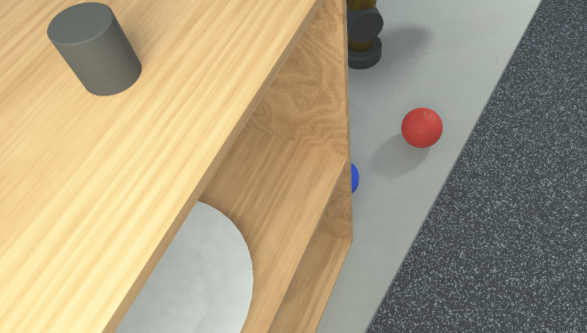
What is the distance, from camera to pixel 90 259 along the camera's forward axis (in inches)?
8.71

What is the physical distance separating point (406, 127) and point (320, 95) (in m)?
0.394

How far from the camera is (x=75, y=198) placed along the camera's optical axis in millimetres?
241

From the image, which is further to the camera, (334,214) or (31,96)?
(334,214)

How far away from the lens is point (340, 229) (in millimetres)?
732

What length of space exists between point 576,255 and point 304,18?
4.461ft

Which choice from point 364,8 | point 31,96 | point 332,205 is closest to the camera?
point 31,96

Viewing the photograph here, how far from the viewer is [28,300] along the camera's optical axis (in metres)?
0.214

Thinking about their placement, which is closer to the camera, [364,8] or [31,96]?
[31,96]

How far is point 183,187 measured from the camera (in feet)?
0.778

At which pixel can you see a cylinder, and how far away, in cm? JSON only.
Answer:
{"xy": [95, 48], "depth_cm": 25.0}

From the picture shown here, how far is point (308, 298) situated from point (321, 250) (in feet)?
0.273

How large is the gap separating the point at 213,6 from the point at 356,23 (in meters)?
0.613

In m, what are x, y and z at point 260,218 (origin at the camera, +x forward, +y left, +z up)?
(0.513, 0.036, -0.058)

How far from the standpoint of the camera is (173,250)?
0.501 m

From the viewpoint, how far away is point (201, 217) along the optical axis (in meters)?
0.507

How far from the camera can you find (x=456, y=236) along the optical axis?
1.385 m

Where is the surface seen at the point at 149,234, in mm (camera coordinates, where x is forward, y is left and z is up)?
(225, 70, -33)
